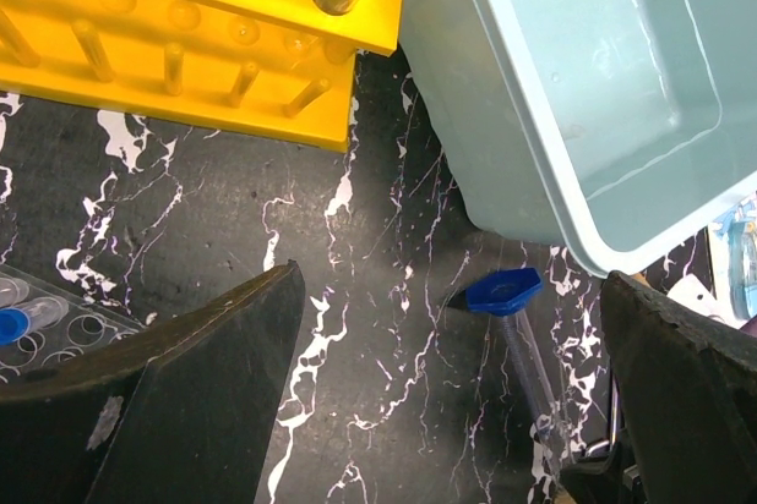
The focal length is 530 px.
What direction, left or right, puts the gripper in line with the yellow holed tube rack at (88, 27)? Left.
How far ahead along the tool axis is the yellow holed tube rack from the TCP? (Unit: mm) About 118 millimeters.
